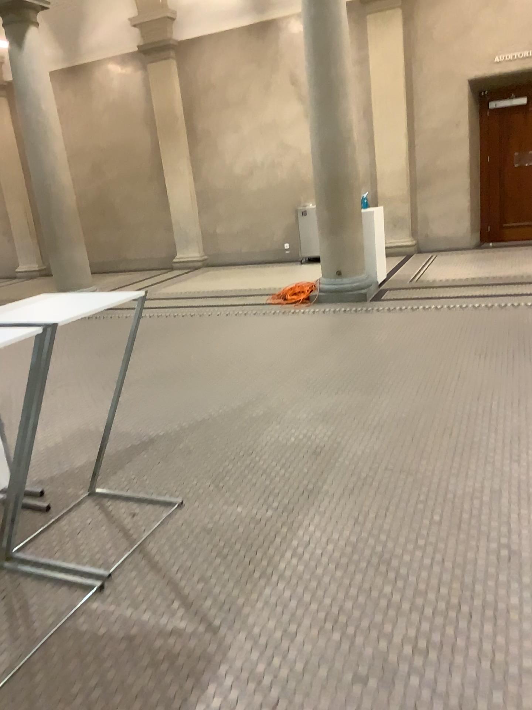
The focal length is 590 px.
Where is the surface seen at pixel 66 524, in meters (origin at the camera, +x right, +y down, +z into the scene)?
(-0.97, 0.86, 2.87)

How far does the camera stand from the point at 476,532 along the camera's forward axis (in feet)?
8.05

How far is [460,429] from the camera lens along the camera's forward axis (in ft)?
11.2

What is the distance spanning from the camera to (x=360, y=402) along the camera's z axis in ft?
13.0

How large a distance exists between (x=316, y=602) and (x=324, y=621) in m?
0.10

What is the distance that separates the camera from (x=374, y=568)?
230 cm

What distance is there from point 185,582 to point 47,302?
1268 millimetres

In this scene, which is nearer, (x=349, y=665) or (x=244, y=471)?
(x=349, y=665)

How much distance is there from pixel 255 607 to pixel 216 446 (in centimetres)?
145

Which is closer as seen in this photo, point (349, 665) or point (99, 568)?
point (349, 665)

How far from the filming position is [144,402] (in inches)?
174

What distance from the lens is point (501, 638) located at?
6.26ft

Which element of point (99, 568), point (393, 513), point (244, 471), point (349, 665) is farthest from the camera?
point (244, 471)

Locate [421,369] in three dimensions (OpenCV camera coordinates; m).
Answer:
(1.19, 0.17, 4.50)

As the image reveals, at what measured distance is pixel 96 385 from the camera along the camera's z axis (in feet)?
16.0

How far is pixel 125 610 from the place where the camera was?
2.22 meters

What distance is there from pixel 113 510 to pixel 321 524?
3.43 ft

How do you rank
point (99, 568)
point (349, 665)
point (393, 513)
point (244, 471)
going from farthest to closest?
point (244, 471) → point (393, 513) → point (99, 568) → point (349, 665)

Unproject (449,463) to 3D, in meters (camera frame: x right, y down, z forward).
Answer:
(0.95, 0.60, 3.05)

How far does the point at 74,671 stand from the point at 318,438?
1895 mm

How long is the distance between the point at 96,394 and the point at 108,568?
7.80 feet

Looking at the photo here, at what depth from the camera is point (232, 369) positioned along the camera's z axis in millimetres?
4875
